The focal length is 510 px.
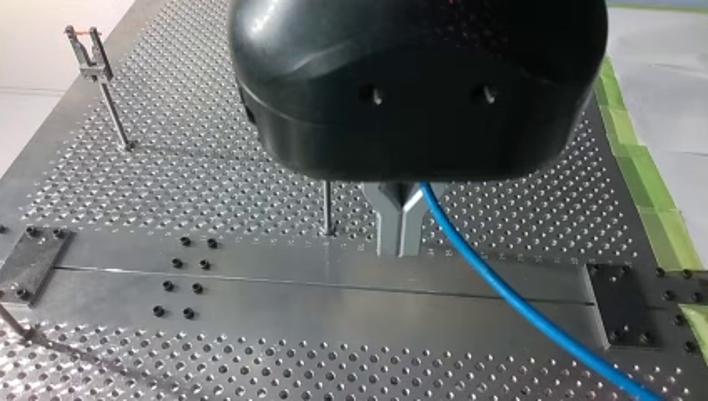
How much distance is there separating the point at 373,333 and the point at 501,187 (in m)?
0.268

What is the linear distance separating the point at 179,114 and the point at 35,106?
1441mm

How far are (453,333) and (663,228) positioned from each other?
0.307m

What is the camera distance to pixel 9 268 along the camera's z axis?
539 millimetres

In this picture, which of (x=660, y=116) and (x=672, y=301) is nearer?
(x=672, y=301)

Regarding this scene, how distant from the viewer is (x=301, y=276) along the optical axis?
0.548 m

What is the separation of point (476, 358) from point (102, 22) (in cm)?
166.2

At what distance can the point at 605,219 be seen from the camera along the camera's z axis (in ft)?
2.024

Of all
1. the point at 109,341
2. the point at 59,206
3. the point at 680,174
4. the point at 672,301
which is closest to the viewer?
the point at 109,341

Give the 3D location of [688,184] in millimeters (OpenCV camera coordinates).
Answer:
(429, -36, 662)

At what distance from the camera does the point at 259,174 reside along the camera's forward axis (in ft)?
2.141

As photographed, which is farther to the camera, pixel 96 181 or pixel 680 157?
pixel 680 157

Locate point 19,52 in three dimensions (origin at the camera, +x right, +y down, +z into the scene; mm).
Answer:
(-1163, -547, 1743)

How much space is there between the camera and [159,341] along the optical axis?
49.2 centimetres

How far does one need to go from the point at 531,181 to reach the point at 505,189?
0.042 metres

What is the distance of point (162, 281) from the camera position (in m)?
0.538

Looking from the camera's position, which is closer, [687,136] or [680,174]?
[680,174]

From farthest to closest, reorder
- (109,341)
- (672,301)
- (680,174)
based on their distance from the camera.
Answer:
1. (680,174)
2. (672,301)
3. (109,341)

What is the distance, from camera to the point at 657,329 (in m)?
0.514

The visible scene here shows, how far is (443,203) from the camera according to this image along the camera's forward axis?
0.628m

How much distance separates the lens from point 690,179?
66.8 cm

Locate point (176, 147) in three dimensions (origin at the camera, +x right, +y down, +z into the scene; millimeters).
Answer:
(-244, -86, 682)

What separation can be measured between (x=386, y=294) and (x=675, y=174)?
43.6 cm
